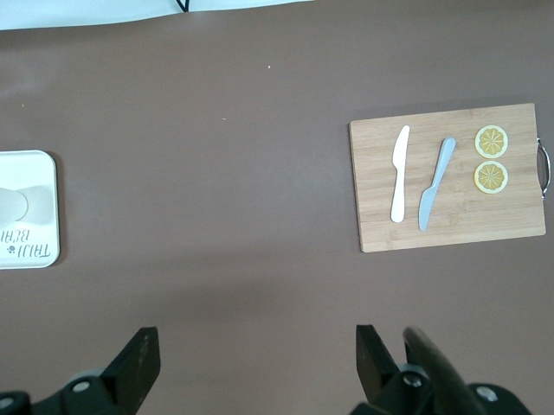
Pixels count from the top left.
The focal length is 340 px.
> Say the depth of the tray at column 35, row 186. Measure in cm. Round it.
63 cm.
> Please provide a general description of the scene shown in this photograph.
The photograph looks down on a brownish-grey surface holding a light wooden board with two knives and two lemon slices on it. A white object with rounded corners and dark lettering lies at the left edge. Black gripper parts are visible along the bottom of the view.
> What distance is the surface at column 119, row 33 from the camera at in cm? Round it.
62 cm.
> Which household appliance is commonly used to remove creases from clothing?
An iron
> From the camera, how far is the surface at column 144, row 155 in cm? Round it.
62 cm.
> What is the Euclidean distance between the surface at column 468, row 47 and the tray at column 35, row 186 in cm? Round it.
85 cm.
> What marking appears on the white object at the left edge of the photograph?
It bears dark lettering that appears upside down.
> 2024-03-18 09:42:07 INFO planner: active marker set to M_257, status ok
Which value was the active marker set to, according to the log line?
The active marker was set to M_257.
